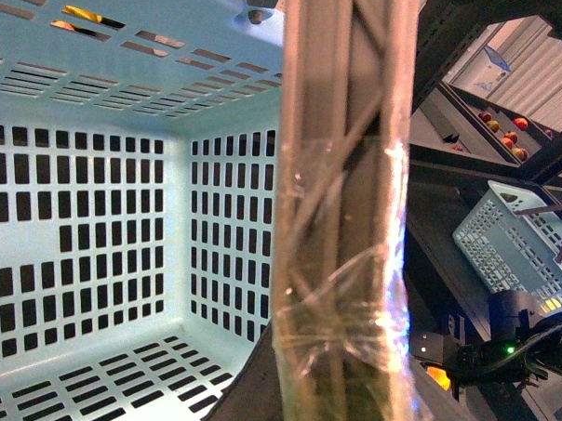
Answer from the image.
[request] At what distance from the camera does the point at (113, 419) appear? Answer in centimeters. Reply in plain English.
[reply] In this image, the depth of the point at (113, 419) is roughly 25.5 centimeters.
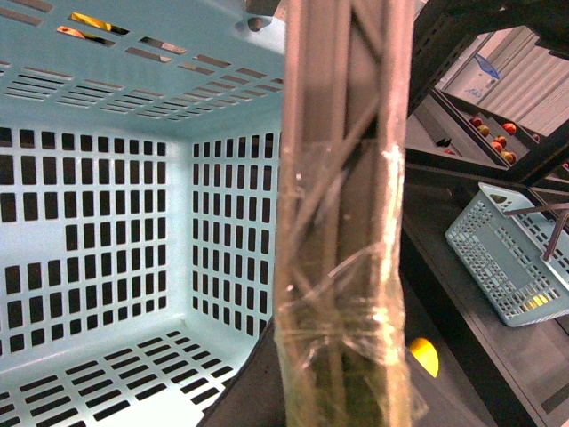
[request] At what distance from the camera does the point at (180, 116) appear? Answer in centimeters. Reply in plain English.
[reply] In this image, the depth of the point at (180, 116) is roughly 27.7 centimeters.
